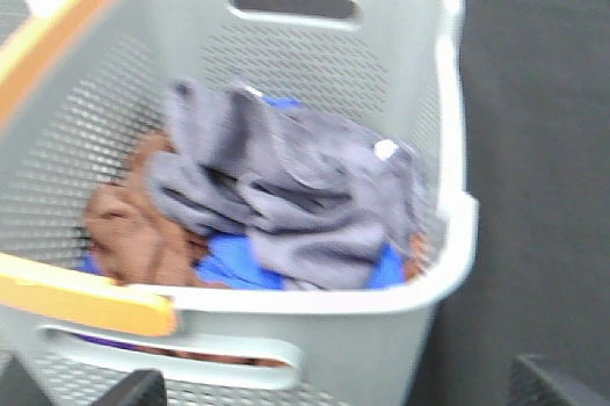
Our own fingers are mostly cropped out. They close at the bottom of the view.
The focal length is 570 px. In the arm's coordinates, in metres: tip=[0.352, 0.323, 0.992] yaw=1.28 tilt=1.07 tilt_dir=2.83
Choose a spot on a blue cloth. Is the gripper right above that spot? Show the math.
Blue cloth: at (235, 260)
Where the gripper would land: below the picture
Gap right in the picture ≈ -0.059 m
Gap up in the picture ≈ 0.221 m
Picture right, in the arm's axes = (cos(yaw), sin(yaw)) = (cos(1.28), sin(1.28)) = (0.287, 0.958)
Picture up, in the arm's axes = (-sin(yaw), cos(yaw)) = (-0.958, 0.287)
Move = gap right × picture right + gap up × picture up = -0.059 × (0.287, 0.958) + 0.221 × (-0.958, 0.287) = (-0.229, 0.007) m
New position = tip + move = (0.352, 0.323) + (-0.229, 0.007) = (0.123, 0.330) m
Length of the move = √((-0.229)² + 0.007²) = 0.229 m
Lined up (within 0.02 m)? 0.229 ≥ 0.02, so no
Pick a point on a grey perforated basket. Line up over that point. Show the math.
Grey perforated basket: at (346, 359)
Where the gripper would land: below the picture
Gap right in the picture ≈ 0.014 m
Gap up in the picture ≈ 0.079 m
Picture right, in the arm's axes = (cos(yaw), sin(yaw)) = (cos(1.28), sin(1.28)) = (0.287, 0.958)
Picture up, in the arm's axes = (-sin(yaw), cos(yaw)) = (-0.958, 0.287)
Move = gap right × picture right + gap up × picture up = 0.014 × (0.287, 0.958) + 0.079 × (-0.958, 0.287) = (-0.072, 0.036) m
New position = tip + move = (0.352, 0.323) + (-0.072, 0.036) = (0.280, 0.359) m
Length of the move = √((-0.072)² + 0.036²) = 0.080 m
Lined up before moving (within 0.02 m)? 0.080 ≥ 0.02, so no
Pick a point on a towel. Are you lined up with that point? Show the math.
Towel: at (293, 186)
Where the gripper would land: below the picture
Gap right in the picture ≈ -0.016 m
Gap up in the picture ≈ 0.230 m
Picture right, in the arm's axes = (cos(yaw), sin(yaw)) = (cos(1.28), sin(1.28)) = (0.287, 0.958)
Picture up, in the arm's axes = (-sin(yaw), cos(yaw)) = (-0.958, 0.287)
Move = gap right × picture right + gap up × picture up = -0.016 × (0.287, 0.958) + 0.230 × (-0.958, 0.287) = (-0.225, 0.051) m
New position = tip + move = (0.352, 0.323) + (-0.225, 0.051) = (0.127, 0.374) m
Length of the move = √((-0.225)² + 0.051²) = 0.231 m
Lined up (within 0.02 m)? 0.231 ≥ 0.02, so no
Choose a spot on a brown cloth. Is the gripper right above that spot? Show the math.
Brown cloth: at (125, 225)
Where the gripper would land: below the picture
Gap right in the picture ≈ -0.134 m
Gap up in the picture ≈ 0.225 m
Picture right, in the arm's axes = (cos(yaw), sin(yaw)) = (cos(1.28), sin(1.28)) = (0.287, 0.958)
Picture up, in the arm's axes = (-sin(yaw), cos(yaw)) = (-0.958, 0.287)
Move = gap right × picture right + gap up × picture up = -0.134 × (0.287, 0.958) + 0.225 × (-0.958, 0.287) = (-0.254, -0.064) m
New position = tip + move = (0.352, 0.323) + (-0.254, -0.064) = (0.098, 0.259) m
Length of the move = √((-0.254)² + (-0.064)²) = 0.262 m
Lined up (within 0.02 m)? 0.262 ≥ 0.02, so no
